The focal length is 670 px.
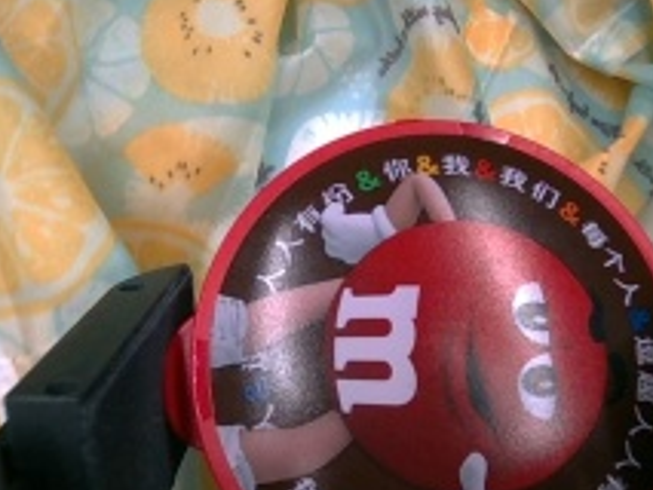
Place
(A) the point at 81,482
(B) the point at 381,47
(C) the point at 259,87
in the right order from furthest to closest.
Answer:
(B) the point at 381,47 > (C) the point at 259,87 > (A) the point at 81,482

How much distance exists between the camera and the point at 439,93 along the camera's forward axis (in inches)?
7.49

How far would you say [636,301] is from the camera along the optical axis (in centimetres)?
8.5

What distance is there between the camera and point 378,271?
8.6cm

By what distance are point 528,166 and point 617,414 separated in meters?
0.03

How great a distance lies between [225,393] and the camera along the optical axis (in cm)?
8.3

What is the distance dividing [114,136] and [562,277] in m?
0.13

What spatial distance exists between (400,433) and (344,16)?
0.487ft

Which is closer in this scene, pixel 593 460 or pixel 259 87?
pixel 593 460

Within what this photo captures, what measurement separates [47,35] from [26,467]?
0.14 meters

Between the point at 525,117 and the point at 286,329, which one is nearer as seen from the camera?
the point at 286,329

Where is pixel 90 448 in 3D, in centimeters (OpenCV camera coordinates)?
(-2.3, 2.0, 6.6)

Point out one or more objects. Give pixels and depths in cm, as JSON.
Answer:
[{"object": "round red candy tin", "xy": [433, 375], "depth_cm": 8.4}]

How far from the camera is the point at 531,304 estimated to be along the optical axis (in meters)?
0.09

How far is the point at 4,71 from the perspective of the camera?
149 mm

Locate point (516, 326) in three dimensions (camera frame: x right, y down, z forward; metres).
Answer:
(0.025, 0.011, 0.085)

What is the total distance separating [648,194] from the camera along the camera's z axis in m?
0.21

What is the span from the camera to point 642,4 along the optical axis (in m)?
0.20
